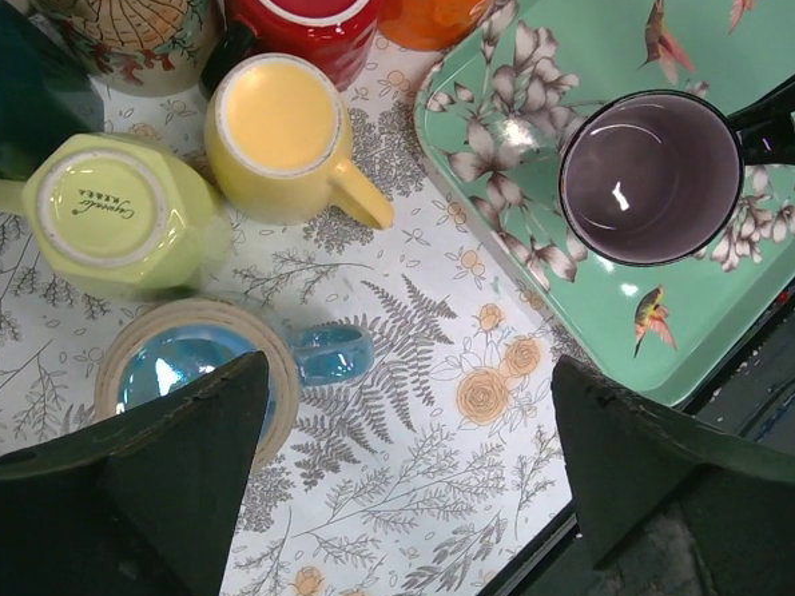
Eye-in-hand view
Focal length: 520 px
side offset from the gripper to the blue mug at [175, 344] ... 9.8 cm to the left
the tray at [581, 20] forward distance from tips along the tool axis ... 31.8 cm
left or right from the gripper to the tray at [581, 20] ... Right
